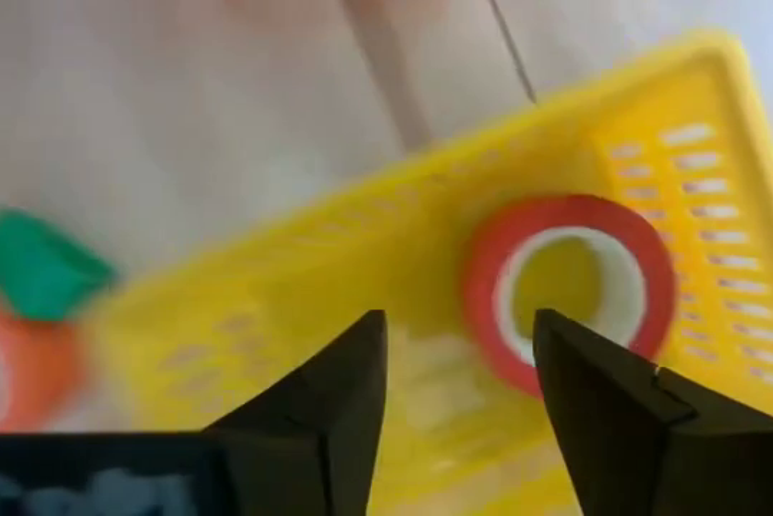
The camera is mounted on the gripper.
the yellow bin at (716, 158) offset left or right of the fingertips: 6 cm right
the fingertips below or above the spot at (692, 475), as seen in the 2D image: above
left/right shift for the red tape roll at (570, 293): 3 cm right
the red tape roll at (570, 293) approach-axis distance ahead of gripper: 4 cm
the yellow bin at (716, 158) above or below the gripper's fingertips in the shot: above
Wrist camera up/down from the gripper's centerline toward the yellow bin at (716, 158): up
